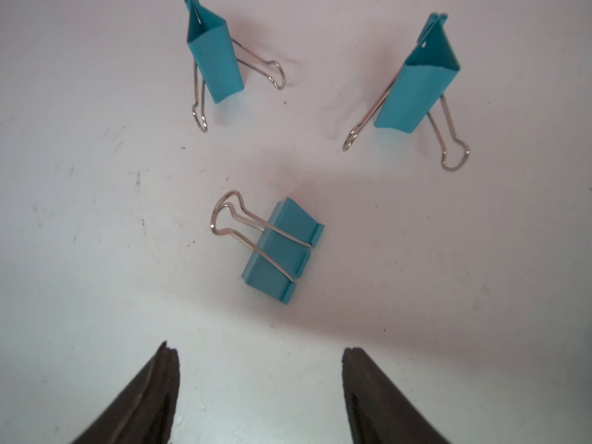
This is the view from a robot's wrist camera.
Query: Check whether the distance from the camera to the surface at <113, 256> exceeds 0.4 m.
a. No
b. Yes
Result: a
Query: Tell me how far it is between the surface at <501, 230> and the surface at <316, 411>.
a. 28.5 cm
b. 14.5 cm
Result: b
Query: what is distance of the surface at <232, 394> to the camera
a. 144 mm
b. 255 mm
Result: a
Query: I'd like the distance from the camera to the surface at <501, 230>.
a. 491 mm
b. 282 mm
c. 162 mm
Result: c
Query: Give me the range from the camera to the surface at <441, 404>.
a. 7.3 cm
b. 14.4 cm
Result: b
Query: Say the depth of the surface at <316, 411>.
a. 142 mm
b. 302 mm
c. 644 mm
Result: a
